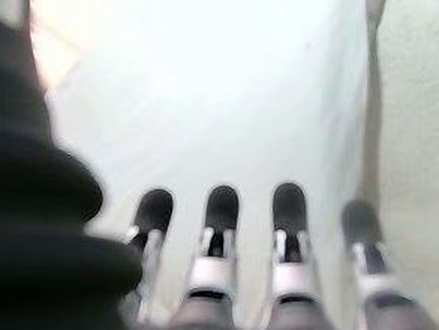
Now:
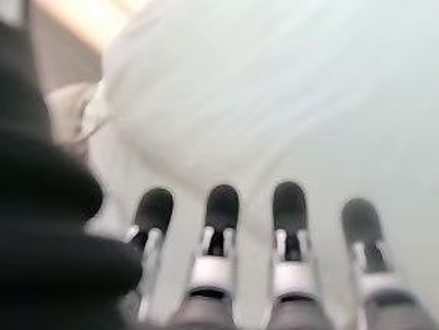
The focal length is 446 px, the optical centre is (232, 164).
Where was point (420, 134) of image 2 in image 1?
[208, 180]
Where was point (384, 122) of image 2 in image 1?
[191, 172]
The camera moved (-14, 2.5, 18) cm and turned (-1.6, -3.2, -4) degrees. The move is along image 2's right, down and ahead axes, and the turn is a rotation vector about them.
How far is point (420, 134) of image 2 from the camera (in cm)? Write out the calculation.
In image 1: (208, 180)
Lens distortion: small
Corrected for the turn = (208, 180) rotated by (1.6, 3.2, 4) degrees = (232, 167)
Parallax in x = 232 − 420 = -188 px
Pixels from centre = 232 − 232 = 0 px
Depth = (focal length × move right − pixels from centre × move ahead) / parallax = (446 × (-14) − 0 × 18) / (-188) = (-6244 − 0) / (-188) = -6244 / (-188) = 33.2 cm
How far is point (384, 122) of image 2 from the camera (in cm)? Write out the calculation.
In image 1: (191, 172)
Lens distortion: small
Corrected for the turn = (191, 172) rotated by (1.6, 3.2, 4) degrees = (216, 158)
Parallax in x = 216 − 384 = -168 px
Pixels from centre = 216 − 232 = -16 px
Depth = (focal length × move right − pixels from centre × move ahead) / parallax = (446 × (-14) − (-16) × 18) / (-168) = (-6244 − (-288)) / (-168) = -5956 / (-168) = 35.5 cm
